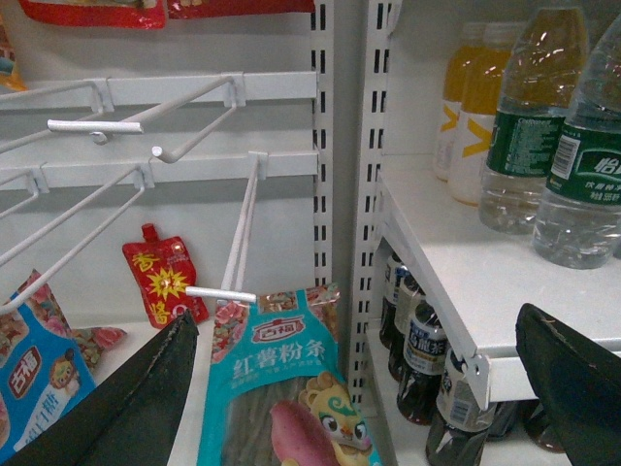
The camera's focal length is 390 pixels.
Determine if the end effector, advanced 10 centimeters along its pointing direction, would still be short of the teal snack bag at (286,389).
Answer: yes
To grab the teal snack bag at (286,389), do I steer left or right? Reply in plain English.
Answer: Compared with the jaws, the teal snack bag at (286,389) is off to the left.
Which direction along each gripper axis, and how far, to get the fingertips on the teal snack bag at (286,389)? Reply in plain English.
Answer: In the gripper's own frame, the offset from the fingertips to the teal snack bag at (286,389) is 4.8 centimeters to the left, 31.3 centimeters down and 23.3 centimeters forward.
